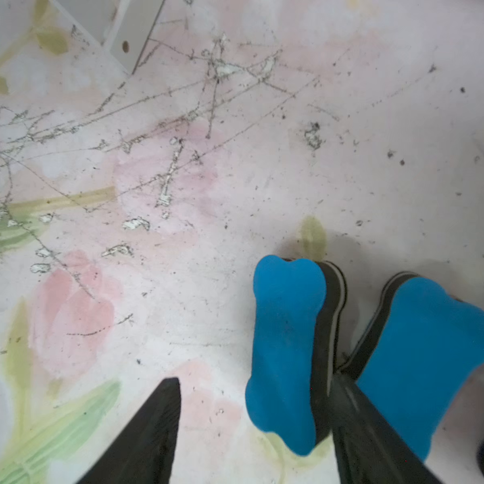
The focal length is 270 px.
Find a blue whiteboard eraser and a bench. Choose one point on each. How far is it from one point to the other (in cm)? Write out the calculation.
Blue whiteboard eraser: pixel (283, 357), depth ≈ 11.3 cm
Bench: pixel (414, 146), depth ≈ 13.2 cm
Gap across the image ≈ 10.9 cm
Depth gap = 13.2 − 11.3 = 1.9 cm
Straight-line distance = √(gap across the image² + depth gap²) = √(10.9² + 1.9²) = 11.1 cm
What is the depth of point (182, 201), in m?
0.156
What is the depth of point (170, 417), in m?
0.087
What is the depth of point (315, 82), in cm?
14.3
